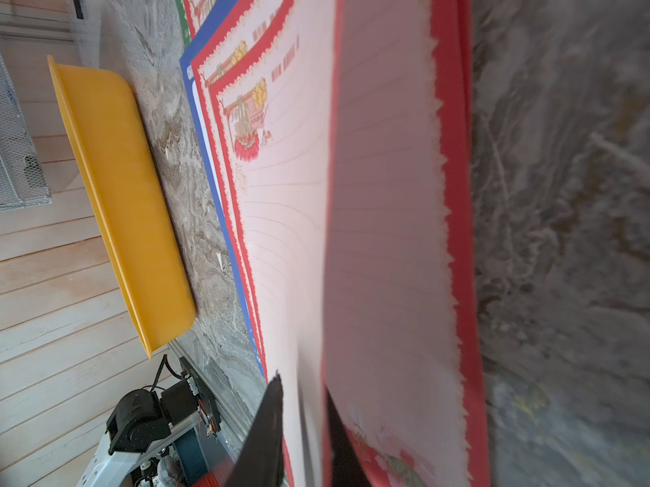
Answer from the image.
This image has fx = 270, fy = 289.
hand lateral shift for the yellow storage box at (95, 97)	221 millimetres to the left
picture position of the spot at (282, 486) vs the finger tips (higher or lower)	lower
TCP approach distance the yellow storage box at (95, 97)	263 millimetres
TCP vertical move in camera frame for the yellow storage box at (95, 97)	up
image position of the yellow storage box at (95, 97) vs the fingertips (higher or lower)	higher
